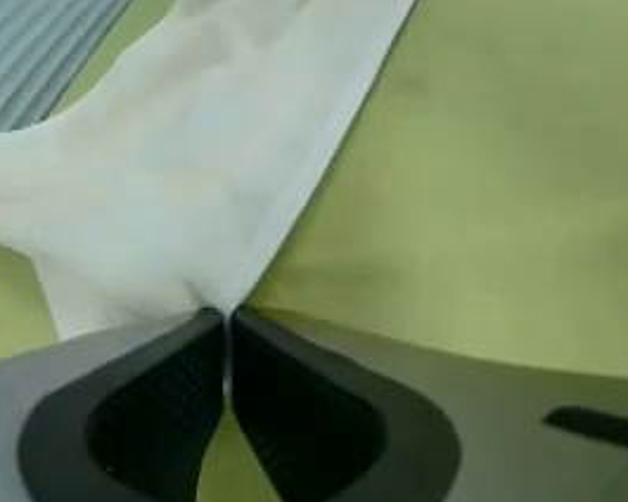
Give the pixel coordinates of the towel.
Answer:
(250, 93)

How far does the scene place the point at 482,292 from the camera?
131mm

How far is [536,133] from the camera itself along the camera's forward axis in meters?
0.147

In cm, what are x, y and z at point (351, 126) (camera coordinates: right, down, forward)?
(2.0, -5.9, 16.9)

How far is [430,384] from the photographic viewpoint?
7.7 centimetres

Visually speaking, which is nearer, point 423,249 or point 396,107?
point 423,249

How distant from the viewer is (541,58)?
16.1 centimetres

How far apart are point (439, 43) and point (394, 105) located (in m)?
0.054

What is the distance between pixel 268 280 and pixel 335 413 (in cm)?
7.9

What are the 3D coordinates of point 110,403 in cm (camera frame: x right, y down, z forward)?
(-3.7, 3.2, 6.4)

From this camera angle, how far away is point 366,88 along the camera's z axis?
167mm

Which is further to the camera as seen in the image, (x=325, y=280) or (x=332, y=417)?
(x=325, y=280)

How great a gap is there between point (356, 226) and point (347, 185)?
2.1 cm

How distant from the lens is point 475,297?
0.429ft

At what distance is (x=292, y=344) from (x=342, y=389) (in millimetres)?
23

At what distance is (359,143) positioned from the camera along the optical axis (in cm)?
16.8

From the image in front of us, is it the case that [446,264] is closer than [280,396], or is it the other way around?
[280,396]

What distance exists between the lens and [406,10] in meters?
0.185
